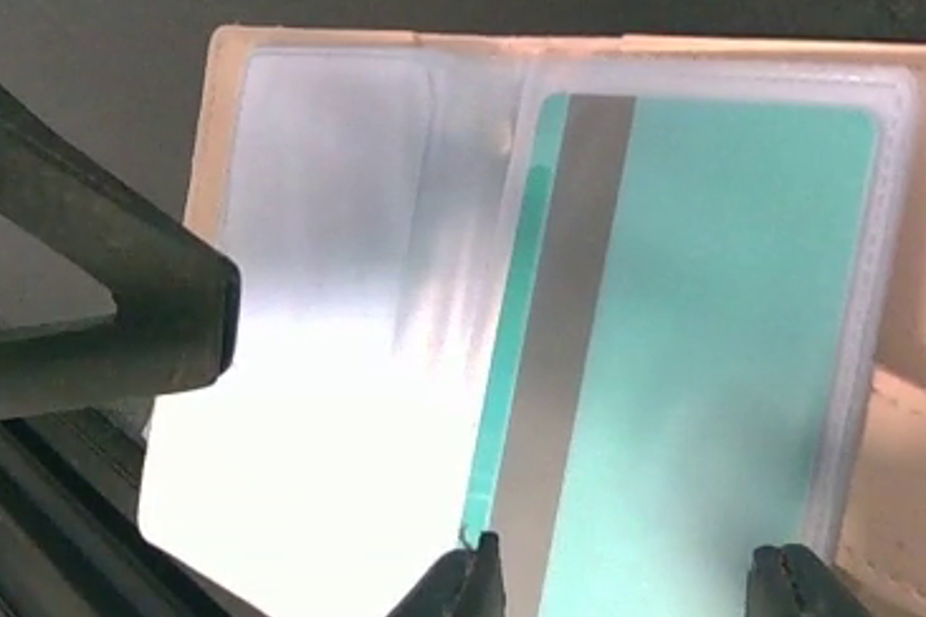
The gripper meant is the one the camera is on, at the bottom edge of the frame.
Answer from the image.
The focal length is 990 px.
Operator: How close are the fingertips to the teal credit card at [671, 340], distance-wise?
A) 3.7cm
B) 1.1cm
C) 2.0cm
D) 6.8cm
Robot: A
